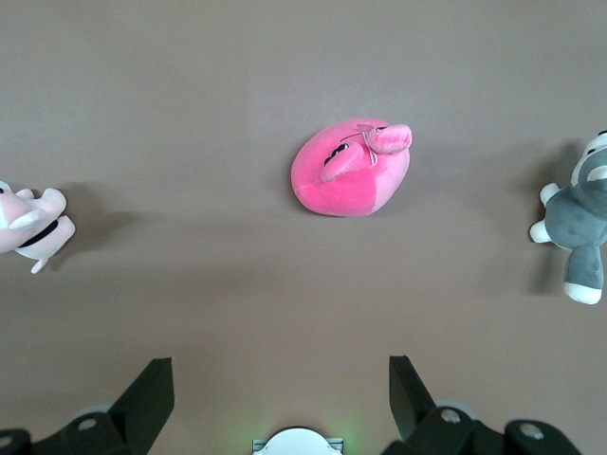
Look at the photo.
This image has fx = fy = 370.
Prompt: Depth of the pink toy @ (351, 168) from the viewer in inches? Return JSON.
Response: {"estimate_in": 18.9}

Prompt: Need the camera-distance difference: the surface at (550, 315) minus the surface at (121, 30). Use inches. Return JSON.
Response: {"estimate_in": 4.9}

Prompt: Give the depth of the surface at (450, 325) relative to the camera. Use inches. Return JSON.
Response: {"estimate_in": 28.0}

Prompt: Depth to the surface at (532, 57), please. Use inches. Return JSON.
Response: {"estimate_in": 24.7}

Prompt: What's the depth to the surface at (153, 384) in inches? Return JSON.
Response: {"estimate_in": 5.1}

